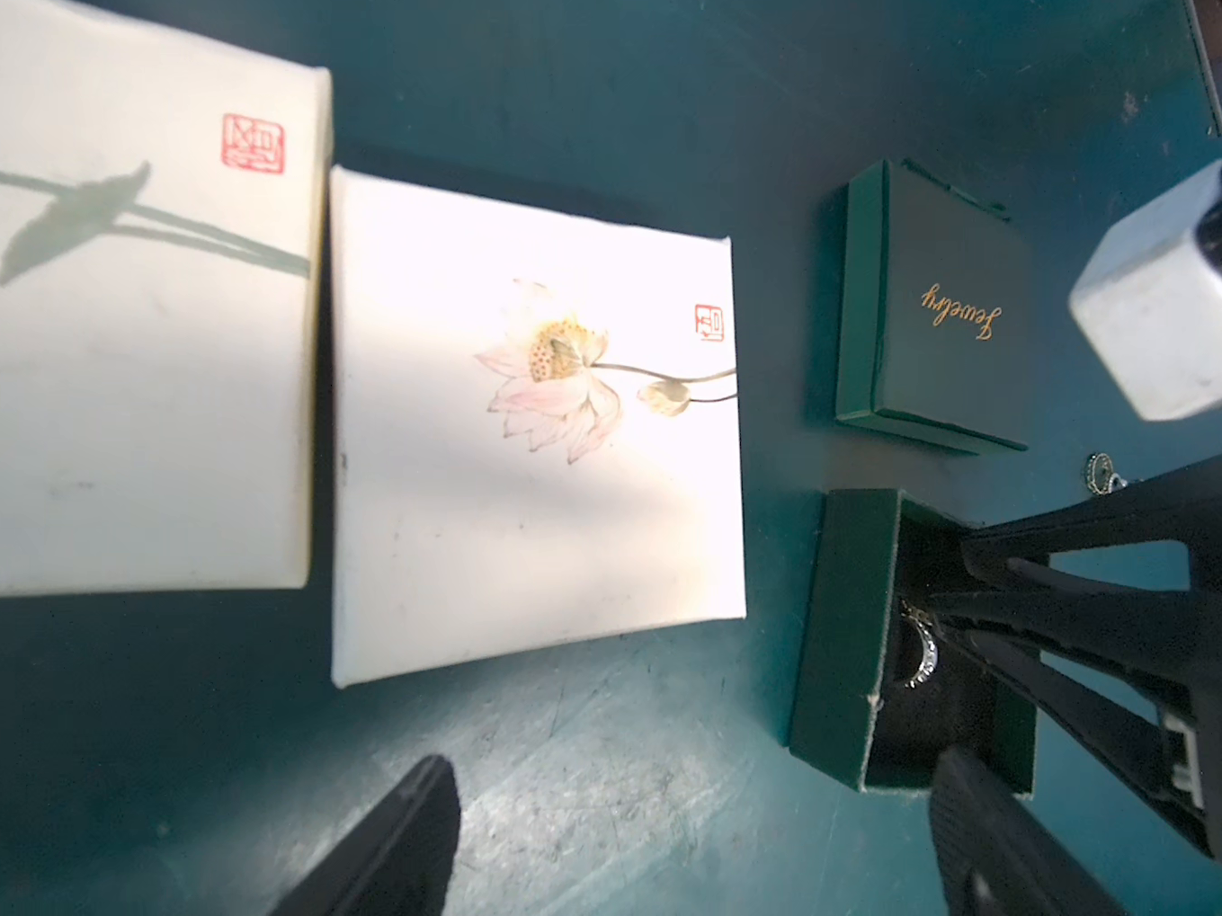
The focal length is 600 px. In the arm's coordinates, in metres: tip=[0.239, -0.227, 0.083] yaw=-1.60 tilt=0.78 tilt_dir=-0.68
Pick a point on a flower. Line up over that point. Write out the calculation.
Flower: at (558, 404)
Where the gripper would land: (555, 650)
Gap right in the image ≈ -0.013 m
Gap up in the image ≈ 0.055 m
Image right, in the arm's axes = (cos(yaw), sin(yaw)) = (cos(-1.60), sin(-1.60)) = (-0.029, -1.000)
Image up, in the arm's axes = (-sin(yaw), cos(yaw)) = (1.000, -0.029)
Move = gap right · image right + gap up · image up = -0.013 · (-0.029, -1.000) + 0.055 · (1.000, -0.029) = (0.055, 0.011) m
Target = tip + move = (0.239, -0.227) + (0.055, 0.011) = (0.294, -0.216) m
Distance to move = √(0.055² + 0.011²) = 0.056 m
Lined up before moving (within 0.02 m)? 0.056 ≥ 0.02, so no
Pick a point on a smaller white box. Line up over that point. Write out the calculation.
Smaller white box: at (535, 337)
Where the gripper would land: (555, 650)
Gap right in the image ≈ -0.018 m
Gap up in the image ≈ 0.068 m
Image right, in the arm's axes = (cos(yaw), sin(yaw)) = (cos(-1.60), sin(-1.60)) = (-0.029, -1.000)
Image up, in the arm's axes = (-sin(yaw), cos(yaw)) = (1.000, -0.029)
Move = gap right · image right + gap up · image up = -0.018 · (-0.029, -1.000) + 0.068 · (1.000, -0.029) = (0.069, 0.016) m
Target = tip + move = (0.239, -0.227) + (0.069, 0.016) = (0.308, -0.211) m
Distance to move = √(0.069² + 0.016²) = 0.071 m
Lined up before moving (within 0.02 m)? 0.071 ≥ 0.02, so no
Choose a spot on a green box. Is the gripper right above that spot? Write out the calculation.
Green box: at (870, 730)
Where the gripper would land: (555, 650)
Gap right in the image ≈ 0.080 m
Gap up in the image ≈ -0.024 m
Image right, in the arm's axes = (cos(yaw), sin(yaw)) = (cos(-1.60), sin(-1.60)) = (-0.029, -1.000)
Image up, in the arm's axes = (-sin(yaw), cos(yaw)) = (1.000, -0.029)
Move = gap right · image right + gap up · image up = 0.080 · (-0.029, -1.000) + (-0.024) · (1.000, -0.029) = (-0.026, -0.079) m
Target = tip + move = (0.239, -0.227) + (-0.026, -0.079) = (0.213, -0.306) m
Distance to move = √((-0.026)² + (-0.079)²) = 0.083 m
Lined up (within 0.02 m)? 0.083 ≥ 0.02, so no
